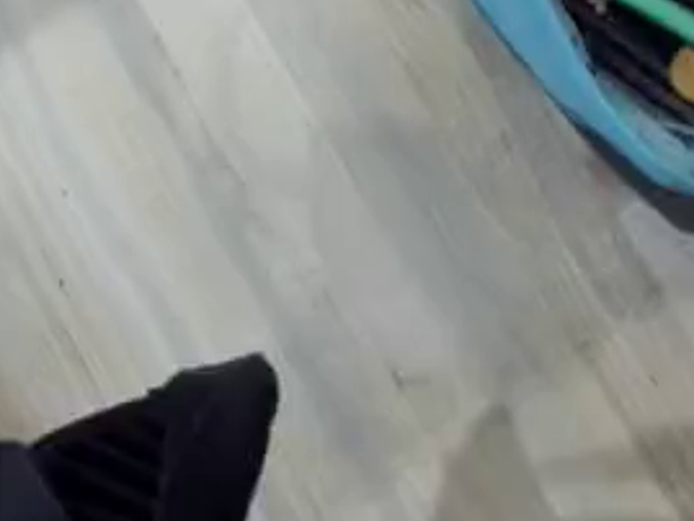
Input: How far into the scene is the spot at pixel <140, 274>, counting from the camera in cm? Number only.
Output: 46.6
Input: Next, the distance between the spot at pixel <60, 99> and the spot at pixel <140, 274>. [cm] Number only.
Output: 9.7
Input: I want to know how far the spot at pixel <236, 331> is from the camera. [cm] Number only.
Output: 44.8
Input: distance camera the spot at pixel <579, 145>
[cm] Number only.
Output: 40.6
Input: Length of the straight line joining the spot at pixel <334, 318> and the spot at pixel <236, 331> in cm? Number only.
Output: 4.8
